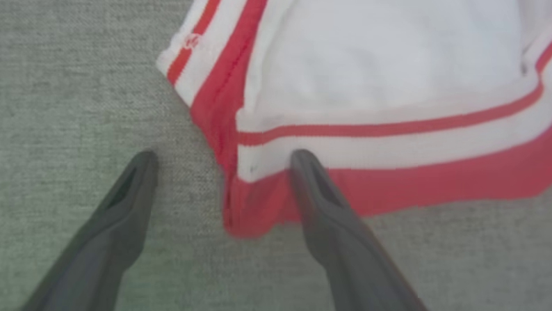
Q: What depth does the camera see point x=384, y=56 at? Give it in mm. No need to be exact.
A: 110 mm
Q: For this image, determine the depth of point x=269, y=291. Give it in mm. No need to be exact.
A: 106 mm
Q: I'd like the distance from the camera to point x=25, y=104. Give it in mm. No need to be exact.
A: 93 mm
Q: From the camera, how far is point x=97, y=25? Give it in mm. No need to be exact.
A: 99 mm
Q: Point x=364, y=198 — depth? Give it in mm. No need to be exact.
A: 111 mm
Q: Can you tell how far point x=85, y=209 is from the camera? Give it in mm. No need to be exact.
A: 95 mm
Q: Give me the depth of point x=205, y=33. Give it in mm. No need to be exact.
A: 104 mm
